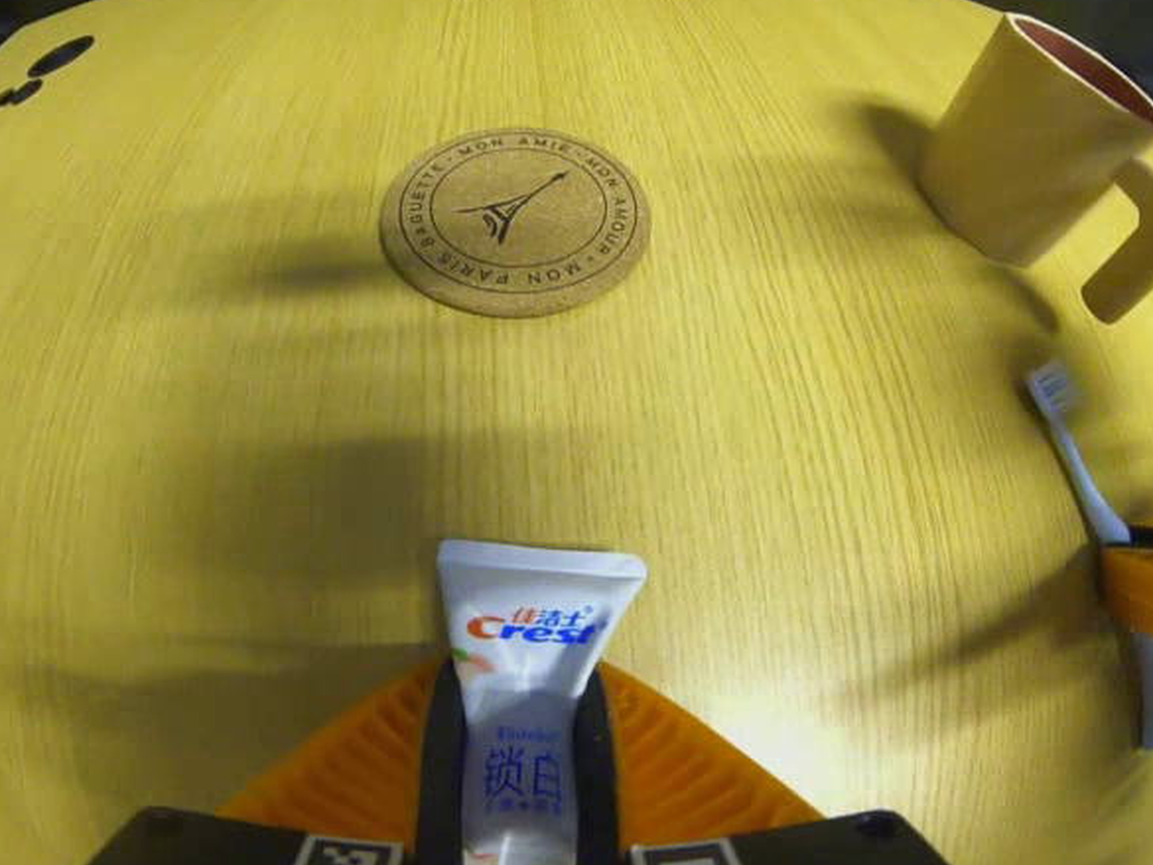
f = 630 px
For the round cork coaster, the width is 9 cm.
The toothbrush seen at [1051, 383] and the round cork coaster seen at [517, 215] are 20 cm apart.
Between the toothbrush seen at [1051, 383] and the white toothpaste tube, the greater distance from the camera belongs to the toothbrush.
The round cork coaster is at a depth of 19 cm.
